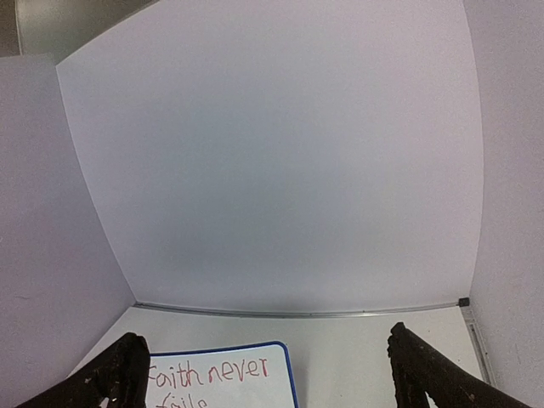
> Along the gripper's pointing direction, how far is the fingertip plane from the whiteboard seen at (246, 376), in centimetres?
21.4 centimetres
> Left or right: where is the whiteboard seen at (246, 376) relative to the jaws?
left
